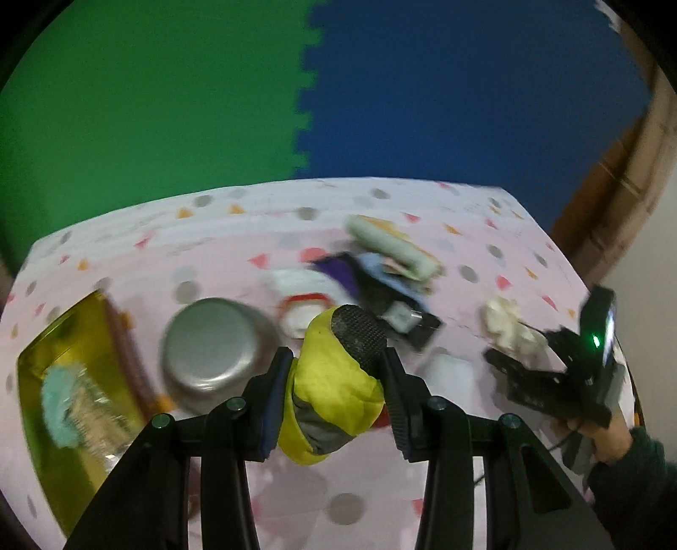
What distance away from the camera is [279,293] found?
25.8 cm

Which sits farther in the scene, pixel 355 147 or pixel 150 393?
pixel 355 147

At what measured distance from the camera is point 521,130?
43.1 cm

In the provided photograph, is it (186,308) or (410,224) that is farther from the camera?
(410,224)

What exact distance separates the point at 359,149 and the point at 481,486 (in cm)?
51.6

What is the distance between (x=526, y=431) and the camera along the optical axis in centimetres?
5.5

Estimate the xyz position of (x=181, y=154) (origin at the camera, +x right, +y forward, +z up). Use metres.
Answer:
(-0.251, 0.326, 0.215)

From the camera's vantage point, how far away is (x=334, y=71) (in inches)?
11.73

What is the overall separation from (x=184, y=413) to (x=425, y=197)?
492 millimetres

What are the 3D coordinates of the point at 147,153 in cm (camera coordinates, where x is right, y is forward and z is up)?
(-30.6, 29.8, 21.7)

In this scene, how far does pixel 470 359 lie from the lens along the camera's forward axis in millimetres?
258

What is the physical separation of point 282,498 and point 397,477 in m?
0.098

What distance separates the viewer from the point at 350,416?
98 millimetres

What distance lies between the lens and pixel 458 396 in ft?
0.642

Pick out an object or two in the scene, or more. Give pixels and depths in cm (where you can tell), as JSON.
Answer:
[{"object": "yellow mitten", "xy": [334, 393], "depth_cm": 9.8}, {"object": "pink patterned table", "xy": [465, 219], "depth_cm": 43.1}, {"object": "gold tray", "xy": [84, 338]}, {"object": "steel bowl", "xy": [211, 351], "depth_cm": 18.8}]

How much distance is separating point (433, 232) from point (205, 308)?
33.9 centimetres

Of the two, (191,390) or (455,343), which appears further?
(455,343)

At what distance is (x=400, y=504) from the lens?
0.524 ft
